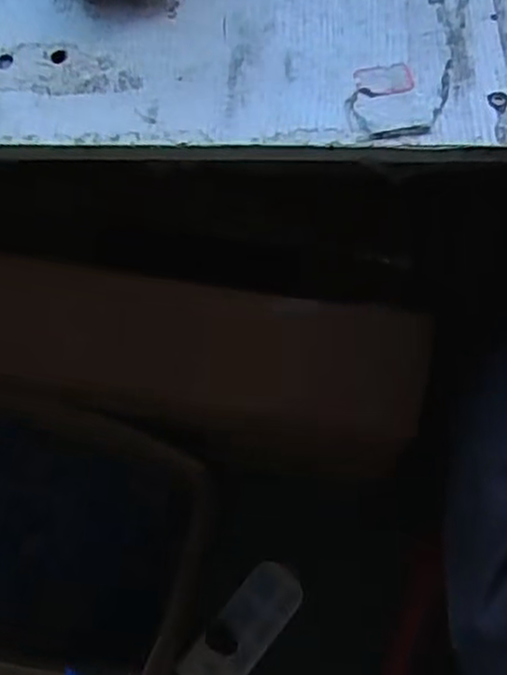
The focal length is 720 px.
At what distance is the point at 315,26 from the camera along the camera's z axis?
1.551 feet

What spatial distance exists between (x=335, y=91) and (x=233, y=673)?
735mm

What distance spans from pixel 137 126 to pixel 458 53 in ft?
0.703

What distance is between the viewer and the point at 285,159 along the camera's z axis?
450mm

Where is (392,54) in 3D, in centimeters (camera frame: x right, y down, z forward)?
(9.1, -18.6, 46.2)

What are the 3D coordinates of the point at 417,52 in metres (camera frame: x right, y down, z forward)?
(0.107, -0.187, 0.461)

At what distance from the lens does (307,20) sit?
475 millimetres

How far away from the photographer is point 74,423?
2.752ft

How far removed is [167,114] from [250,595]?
667 millimetres

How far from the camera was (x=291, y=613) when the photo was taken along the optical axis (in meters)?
0.903

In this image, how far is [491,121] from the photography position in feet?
1.453

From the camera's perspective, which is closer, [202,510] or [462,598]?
[462,598]

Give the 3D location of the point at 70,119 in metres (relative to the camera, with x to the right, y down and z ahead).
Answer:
(-0.118, -0.140, 0.448)

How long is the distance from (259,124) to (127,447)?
529 mm

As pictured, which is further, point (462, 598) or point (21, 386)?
point (21, 386)

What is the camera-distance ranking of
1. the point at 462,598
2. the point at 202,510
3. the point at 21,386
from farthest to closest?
the point at 202,510, the point at 21,386, the point at 462,598

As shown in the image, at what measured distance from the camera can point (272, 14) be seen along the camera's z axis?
1.570 feet

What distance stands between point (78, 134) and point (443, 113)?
0.231 metres

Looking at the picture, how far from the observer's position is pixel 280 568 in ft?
3.028

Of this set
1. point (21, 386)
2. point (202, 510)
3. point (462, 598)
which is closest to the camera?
point (462, 598)

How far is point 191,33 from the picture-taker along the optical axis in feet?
1.545

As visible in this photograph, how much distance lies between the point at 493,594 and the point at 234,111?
1.069 feet
